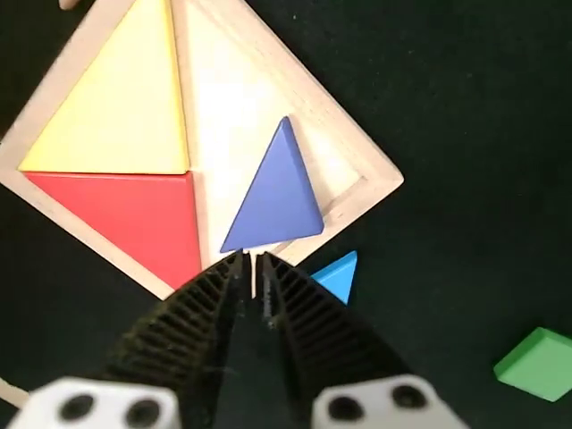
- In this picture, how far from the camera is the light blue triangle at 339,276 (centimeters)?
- Approximately 18.2 centimeters.
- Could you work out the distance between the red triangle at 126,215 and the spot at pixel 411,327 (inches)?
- It's about 5.8 inches.
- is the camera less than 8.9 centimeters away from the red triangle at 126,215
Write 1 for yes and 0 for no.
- 0
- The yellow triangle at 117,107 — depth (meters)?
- Close to 0.153 meters.
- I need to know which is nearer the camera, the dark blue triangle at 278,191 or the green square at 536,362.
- Closer: the dark blue triangle
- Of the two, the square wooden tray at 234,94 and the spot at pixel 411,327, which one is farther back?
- I'd go with the spot at pixel 411,327.
